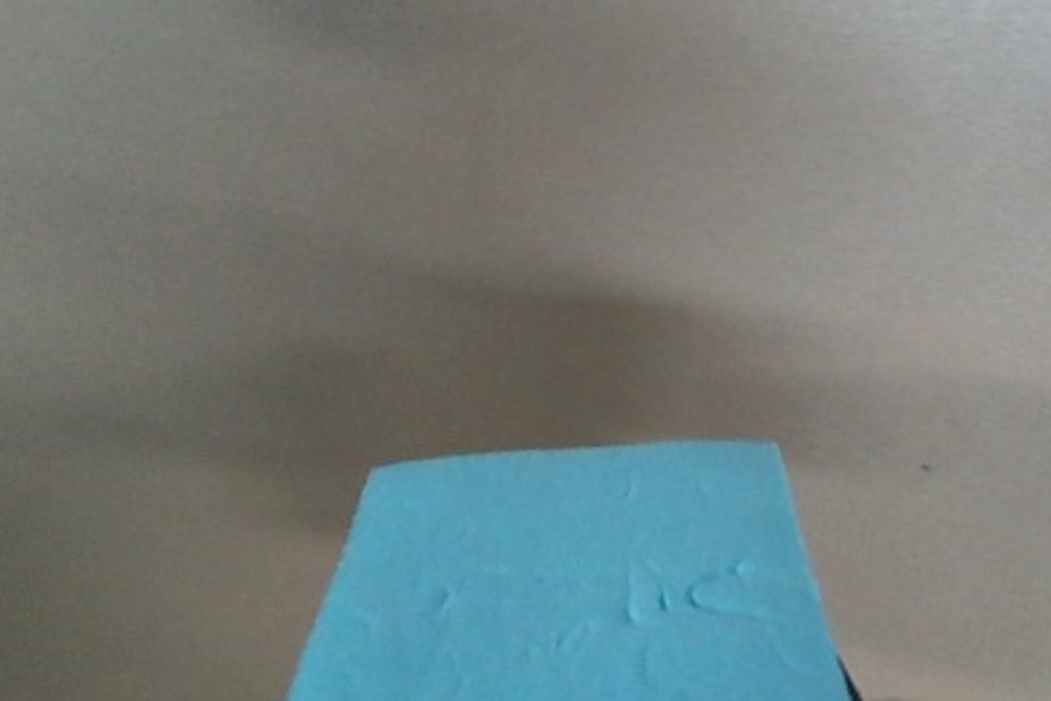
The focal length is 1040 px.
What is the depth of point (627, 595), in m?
0.12
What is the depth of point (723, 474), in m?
0.15
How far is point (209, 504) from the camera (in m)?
0.24
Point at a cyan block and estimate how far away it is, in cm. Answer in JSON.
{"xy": [570, 683], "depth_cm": 11.0}
